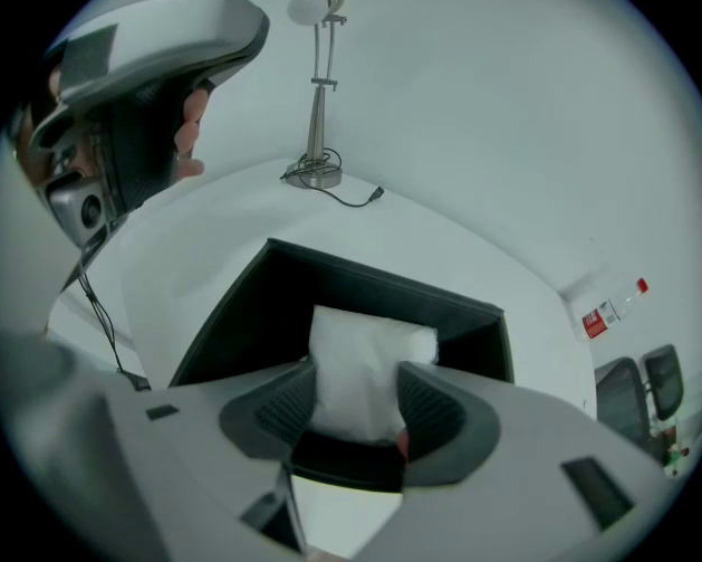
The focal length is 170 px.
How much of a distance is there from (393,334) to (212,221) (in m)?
0.378

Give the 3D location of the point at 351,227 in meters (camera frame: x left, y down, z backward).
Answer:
(0.000, -0.100, -0.304)

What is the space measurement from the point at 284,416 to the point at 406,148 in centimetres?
52.6

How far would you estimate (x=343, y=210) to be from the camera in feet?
1.101

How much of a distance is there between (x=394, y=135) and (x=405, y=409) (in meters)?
0.531

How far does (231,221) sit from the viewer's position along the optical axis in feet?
0.902

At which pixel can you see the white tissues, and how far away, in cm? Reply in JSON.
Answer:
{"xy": [366, 346], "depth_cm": 10.5}

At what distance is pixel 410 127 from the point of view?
31.5cm

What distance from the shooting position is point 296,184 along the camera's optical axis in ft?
1.221

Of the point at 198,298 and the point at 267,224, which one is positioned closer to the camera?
the point at 198,298

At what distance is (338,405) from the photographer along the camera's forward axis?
0.311 ft

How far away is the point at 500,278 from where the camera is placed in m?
0.284

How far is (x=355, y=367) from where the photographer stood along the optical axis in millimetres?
101

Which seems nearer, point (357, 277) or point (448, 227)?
point (357, 277)

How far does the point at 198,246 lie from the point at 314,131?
351 millimetres

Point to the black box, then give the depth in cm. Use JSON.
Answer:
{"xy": [243, 302], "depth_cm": 10.4}

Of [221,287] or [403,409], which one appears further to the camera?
[221,287]

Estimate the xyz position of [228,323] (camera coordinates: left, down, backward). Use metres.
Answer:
(0.080, 0.028, -0.094)

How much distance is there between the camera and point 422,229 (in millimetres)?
335
